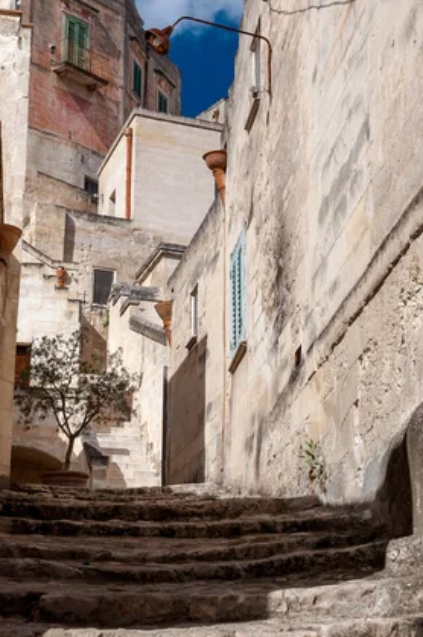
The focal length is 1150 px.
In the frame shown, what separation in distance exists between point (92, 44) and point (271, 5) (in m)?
32.5

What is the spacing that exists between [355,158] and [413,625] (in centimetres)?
449

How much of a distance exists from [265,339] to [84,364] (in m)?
13.8

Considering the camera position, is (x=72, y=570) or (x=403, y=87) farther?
(x=403, y=87)

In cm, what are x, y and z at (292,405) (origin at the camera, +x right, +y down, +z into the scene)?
(67, 71, 951)

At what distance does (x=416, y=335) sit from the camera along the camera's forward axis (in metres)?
6.36

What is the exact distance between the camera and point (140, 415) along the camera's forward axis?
74.5 ft

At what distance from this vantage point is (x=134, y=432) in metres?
23.3

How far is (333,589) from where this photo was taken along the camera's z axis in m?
4.86

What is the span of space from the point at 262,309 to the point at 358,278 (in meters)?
3.93

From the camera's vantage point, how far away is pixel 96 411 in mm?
21842

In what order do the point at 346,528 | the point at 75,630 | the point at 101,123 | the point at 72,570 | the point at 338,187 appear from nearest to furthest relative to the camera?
the point at 75,630 → the point at 72,570 → the point at 346,528 → the point at 338,187 → the point at 101,123

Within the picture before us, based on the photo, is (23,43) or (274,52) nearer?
(274,52)

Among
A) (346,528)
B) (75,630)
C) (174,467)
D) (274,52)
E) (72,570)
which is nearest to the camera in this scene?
(75,630)

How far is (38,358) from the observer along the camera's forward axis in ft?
83.6

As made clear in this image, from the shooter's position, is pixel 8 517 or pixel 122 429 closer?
pixel 8 517

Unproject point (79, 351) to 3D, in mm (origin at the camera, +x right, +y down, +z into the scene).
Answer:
(-3271, 830, 28651)

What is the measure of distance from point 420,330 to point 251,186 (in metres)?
6.57

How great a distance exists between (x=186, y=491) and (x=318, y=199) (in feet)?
12.9

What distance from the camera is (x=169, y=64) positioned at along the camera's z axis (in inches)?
1969

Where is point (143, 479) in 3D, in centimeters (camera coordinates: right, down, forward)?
(-122, 290, 2086)

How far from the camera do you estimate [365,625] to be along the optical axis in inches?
169

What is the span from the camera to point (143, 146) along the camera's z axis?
34.9 metres
